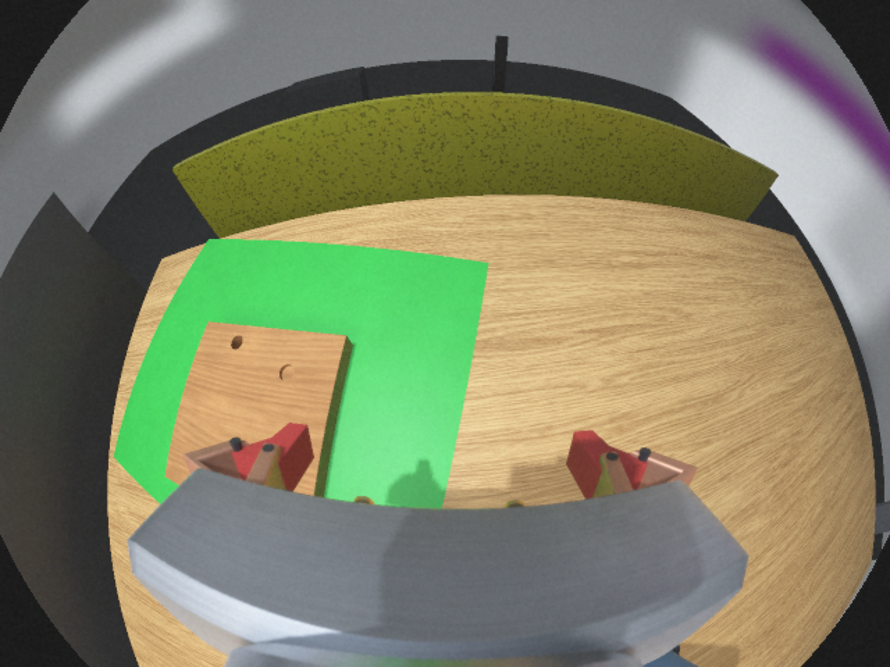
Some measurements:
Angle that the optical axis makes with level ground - 63°
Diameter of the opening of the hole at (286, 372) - 1.9 centimetres
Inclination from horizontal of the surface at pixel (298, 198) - 90°
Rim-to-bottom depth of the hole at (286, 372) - 0.5 centimetres
